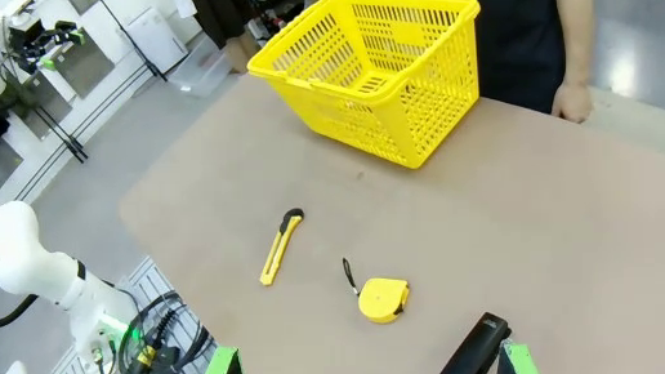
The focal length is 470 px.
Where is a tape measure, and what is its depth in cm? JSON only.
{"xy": [379, 299], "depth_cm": 59.6}
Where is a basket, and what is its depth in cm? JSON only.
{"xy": [373, 72], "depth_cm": 93.9}
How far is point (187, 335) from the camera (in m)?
0.907
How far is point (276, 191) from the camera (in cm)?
84.5
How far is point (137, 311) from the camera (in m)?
1.003
